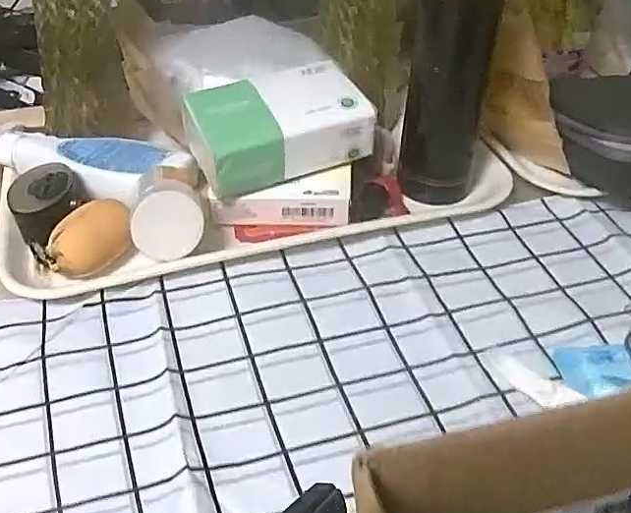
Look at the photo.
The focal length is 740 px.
What's the depth to point (321,57)?
62.4 centimeters.
More than 23 centimeters between the camera and point (425,77)? Return a boolean.
True
What's the depth to point (182,354)?
46.8 centimeters.
In the actual world, point (204,362) is how far from point (471,17)?
30.6 centimeters.
I'd like to know the distance between point (478,218) and point (425,77).
12.5 centimeters.
Between point (182,354) and point (321,57), how far is it?
29.6 centimeters.
Judge whether point (204,362) lies more than 21 centimeters away from the camera. Return a boolean.
True
